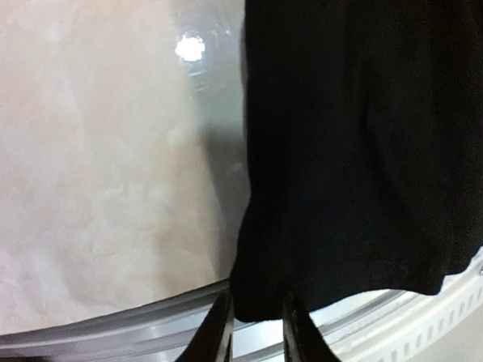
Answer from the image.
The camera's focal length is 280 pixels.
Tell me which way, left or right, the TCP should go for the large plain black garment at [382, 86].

Right.

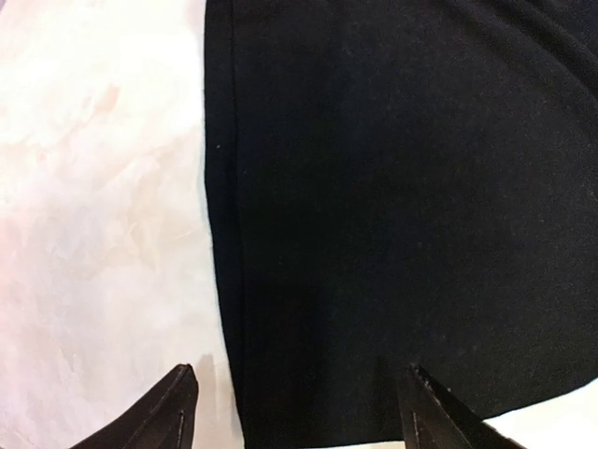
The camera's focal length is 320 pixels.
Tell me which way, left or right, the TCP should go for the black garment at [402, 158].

Right.

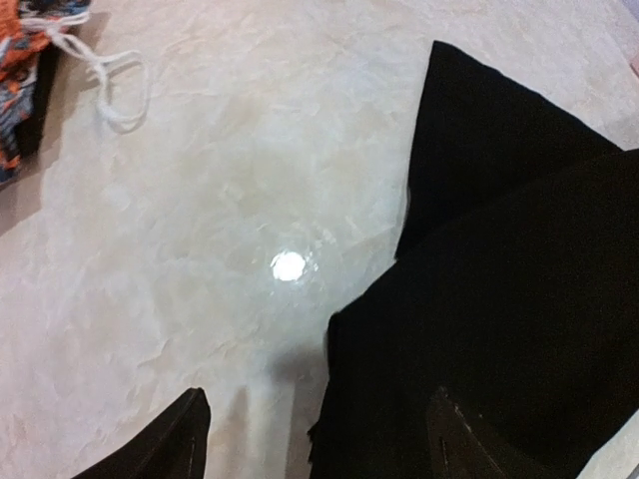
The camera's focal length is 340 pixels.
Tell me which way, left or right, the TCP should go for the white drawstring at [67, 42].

Left.

